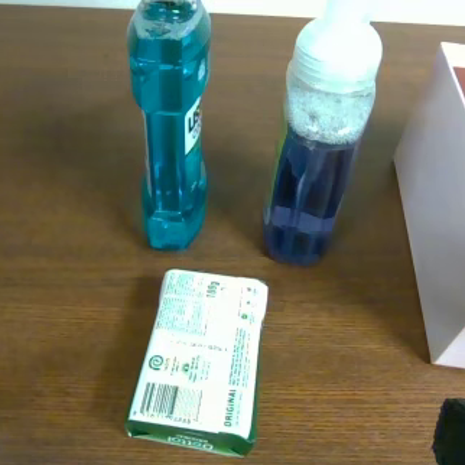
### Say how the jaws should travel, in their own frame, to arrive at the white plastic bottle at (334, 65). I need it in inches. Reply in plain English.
You'd move 2.1 inches right, 2.3 inches up and 6.2 inches forward.

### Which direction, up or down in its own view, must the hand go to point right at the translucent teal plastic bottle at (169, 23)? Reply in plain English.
Looks like up.

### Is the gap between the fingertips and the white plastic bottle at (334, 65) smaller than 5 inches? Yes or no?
no

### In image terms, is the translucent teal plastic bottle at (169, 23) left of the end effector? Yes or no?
yes

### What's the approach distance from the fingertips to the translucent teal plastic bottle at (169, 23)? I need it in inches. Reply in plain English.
6.2 inches in the pointing direction.

